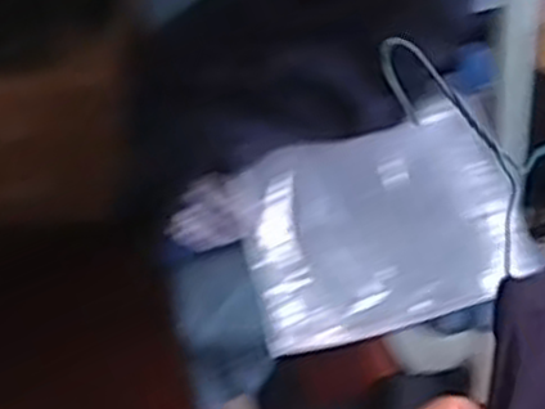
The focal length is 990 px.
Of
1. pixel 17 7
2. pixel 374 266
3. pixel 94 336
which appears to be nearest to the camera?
pixel 374 266

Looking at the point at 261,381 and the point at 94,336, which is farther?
the point at 94,336

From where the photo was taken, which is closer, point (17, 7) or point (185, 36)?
point (185, 36)

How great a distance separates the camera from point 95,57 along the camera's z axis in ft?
5.632

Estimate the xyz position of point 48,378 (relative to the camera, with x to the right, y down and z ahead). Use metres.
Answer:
(-0.387, 0.306, 1.814)

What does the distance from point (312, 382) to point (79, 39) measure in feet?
2.293

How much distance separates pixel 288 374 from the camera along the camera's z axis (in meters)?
1.717

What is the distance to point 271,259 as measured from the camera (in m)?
1.220

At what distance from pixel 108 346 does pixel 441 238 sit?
81.4cm

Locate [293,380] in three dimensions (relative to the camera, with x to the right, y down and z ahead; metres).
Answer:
(0.039, 0.303, 1.720)

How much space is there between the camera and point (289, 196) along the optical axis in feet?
4.042

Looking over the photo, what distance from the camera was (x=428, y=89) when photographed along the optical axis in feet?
4.348

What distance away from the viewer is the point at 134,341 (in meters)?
1.874

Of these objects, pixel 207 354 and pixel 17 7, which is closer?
pixel 207 354

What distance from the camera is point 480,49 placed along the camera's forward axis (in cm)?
134.3

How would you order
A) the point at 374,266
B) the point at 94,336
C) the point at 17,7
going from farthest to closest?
1. the point at 94,336
2. the point at 17,7
3. the point at 374,266

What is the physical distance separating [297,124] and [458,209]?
0.781 ft

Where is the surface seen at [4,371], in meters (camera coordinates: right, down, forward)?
(-0.454, 0.287, 1.793)

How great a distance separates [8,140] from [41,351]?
1.235 feet

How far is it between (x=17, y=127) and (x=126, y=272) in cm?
32.2

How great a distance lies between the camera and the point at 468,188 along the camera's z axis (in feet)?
4.237

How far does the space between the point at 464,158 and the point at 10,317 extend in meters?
0.918

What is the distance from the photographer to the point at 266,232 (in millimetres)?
1233
